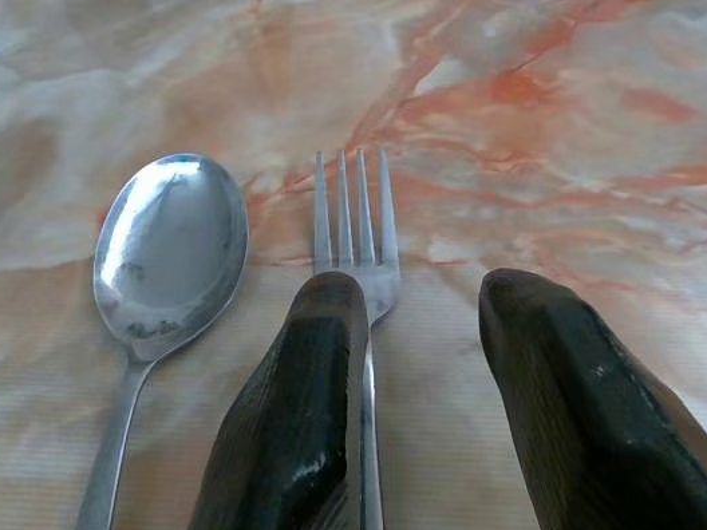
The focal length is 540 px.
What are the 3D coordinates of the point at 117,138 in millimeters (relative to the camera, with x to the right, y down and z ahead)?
(-85, -46, 195)

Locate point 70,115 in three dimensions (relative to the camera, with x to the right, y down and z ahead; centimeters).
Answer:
(-10.7, -5.7, 20.5)

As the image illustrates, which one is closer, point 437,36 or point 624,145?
point 624,145

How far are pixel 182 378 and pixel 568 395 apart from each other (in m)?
0.097

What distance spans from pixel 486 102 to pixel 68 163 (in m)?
0.151

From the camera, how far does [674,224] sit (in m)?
0.159

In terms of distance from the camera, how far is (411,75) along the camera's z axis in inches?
8.42

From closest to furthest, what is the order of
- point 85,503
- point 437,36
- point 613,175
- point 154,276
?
point 85,503
point 154,276
point 613,175
point 437,36

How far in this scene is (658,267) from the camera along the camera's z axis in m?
0.149

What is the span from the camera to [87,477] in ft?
0.393

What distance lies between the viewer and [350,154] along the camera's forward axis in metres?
0.184

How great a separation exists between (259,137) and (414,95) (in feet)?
0.202

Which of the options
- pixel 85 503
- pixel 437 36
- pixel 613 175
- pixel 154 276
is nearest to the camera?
pixel 85 503

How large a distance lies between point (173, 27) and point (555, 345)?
237 millimetres

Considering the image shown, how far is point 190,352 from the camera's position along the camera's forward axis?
138 millimetres

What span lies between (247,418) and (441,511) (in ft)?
0.211

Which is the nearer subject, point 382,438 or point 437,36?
point 382,438

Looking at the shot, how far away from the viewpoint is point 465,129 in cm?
19.1

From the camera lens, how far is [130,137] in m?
0.195

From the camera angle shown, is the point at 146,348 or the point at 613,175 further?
the point at 613,175

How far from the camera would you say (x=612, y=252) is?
0.502ft

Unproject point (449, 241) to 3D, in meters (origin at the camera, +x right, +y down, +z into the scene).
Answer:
(0.028, -0.007, 0.158)
